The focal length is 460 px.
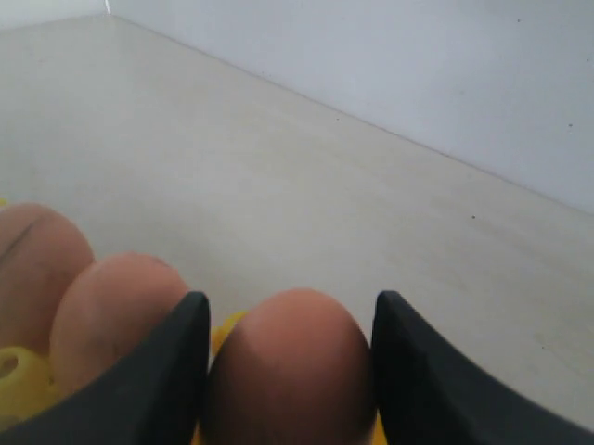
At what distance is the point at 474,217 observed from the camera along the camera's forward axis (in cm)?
37.1

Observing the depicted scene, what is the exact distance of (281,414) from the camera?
9.6 cm

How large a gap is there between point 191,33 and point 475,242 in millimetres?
506

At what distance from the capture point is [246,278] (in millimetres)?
299

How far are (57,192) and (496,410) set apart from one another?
14.37 inches

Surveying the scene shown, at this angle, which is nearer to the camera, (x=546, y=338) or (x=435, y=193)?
(x=546, y=338)

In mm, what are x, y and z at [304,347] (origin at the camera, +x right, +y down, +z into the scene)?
(2, 32, 104)

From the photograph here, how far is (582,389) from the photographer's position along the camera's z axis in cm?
25.0

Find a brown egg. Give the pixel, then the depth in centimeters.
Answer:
[290, 367], 10.0 centimeters

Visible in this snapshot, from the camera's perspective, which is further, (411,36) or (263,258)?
(411,36)

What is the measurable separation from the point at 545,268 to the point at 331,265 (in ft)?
0.50

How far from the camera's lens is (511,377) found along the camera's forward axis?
25.5cm

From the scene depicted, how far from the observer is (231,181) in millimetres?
391

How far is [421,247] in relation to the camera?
13.32 inches

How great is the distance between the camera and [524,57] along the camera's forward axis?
369 mm

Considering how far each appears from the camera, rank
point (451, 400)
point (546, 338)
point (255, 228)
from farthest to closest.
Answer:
point (255, 228) → point (546, 338) → point (451, 400)

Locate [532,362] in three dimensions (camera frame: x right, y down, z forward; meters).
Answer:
(0.135, 0.090, 0.264)

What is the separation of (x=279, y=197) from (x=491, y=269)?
0.549 feet

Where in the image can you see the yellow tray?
(226,329)
